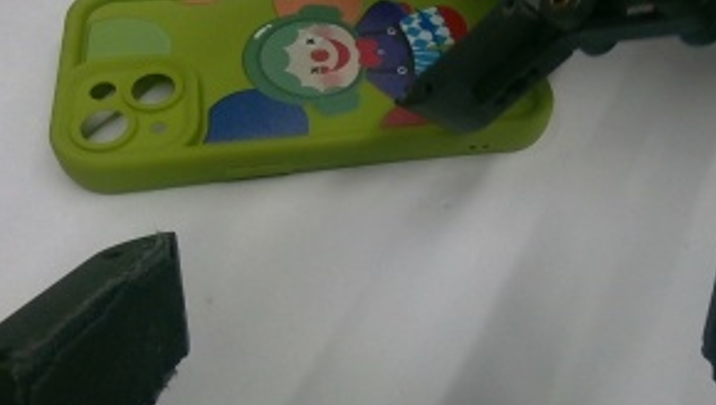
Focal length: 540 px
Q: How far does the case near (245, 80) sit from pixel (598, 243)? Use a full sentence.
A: The real-world distance between pixel (598, 243) and the case near (245, 80) is approximately 0.12 m.
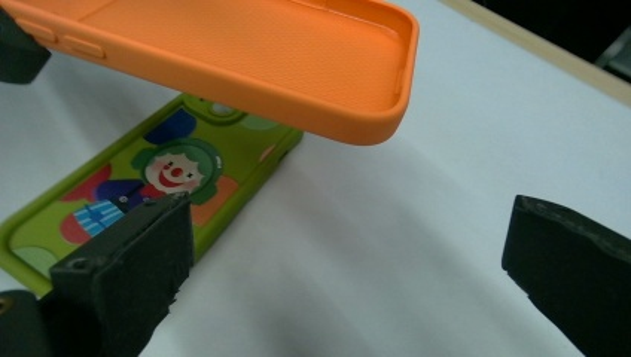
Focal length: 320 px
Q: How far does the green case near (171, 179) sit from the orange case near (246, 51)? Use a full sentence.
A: The real-world distance between the orange case near (246, 51) and the green case near (171, 179) is approximately 0.08 m.
